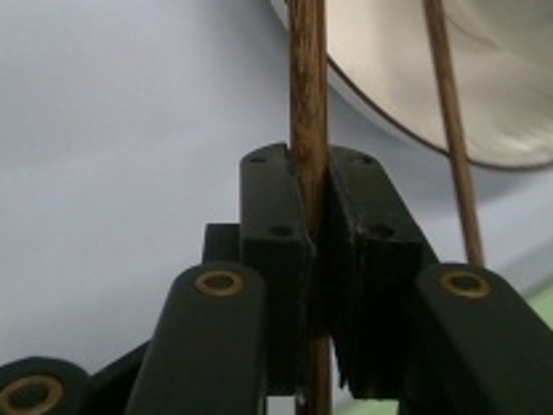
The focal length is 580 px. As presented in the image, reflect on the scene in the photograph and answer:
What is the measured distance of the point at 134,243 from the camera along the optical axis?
16.2 cm

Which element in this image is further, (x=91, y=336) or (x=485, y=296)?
(x=91, y=336)

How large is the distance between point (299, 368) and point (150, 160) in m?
0.10

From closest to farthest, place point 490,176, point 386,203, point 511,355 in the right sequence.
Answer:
point 511,355
point 386,203
point 490,176

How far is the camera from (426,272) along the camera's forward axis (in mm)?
79

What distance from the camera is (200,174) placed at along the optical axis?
0.573 feet

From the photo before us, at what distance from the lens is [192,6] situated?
0.603 ft

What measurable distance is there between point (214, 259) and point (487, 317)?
0.04 m

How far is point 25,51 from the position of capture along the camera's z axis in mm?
157

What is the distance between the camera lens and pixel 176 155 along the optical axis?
17.2 cm

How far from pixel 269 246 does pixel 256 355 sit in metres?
0.02

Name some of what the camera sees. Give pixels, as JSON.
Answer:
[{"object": "plate", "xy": [376, 94]}]

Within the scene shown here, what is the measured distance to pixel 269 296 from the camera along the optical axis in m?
0.08

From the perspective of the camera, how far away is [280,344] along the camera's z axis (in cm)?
8.2

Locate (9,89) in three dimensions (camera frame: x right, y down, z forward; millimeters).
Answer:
(-73, -32, 153)

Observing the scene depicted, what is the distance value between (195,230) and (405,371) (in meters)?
0.10

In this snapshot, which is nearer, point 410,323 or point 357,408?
point 410,323

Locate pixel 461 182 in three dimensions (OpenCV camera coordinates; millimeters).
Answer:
(56, -8, 179)
